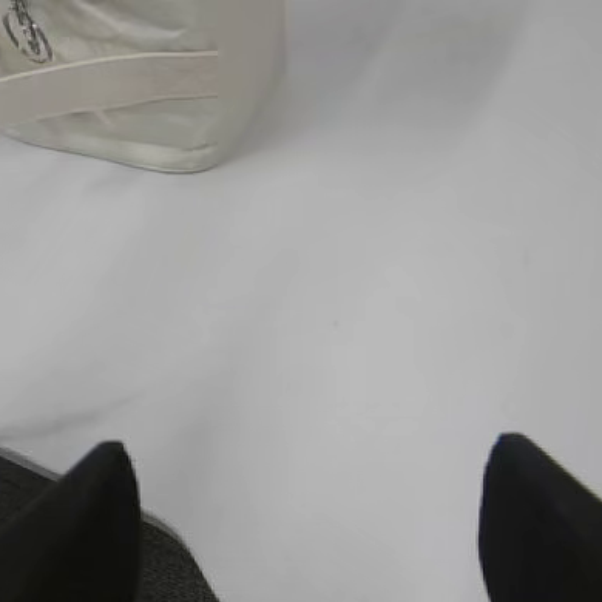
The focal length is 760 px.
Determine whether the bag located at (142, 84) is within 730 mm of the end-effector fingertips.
yes

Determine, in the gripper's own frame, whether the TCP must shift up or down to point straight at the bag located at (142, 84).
up

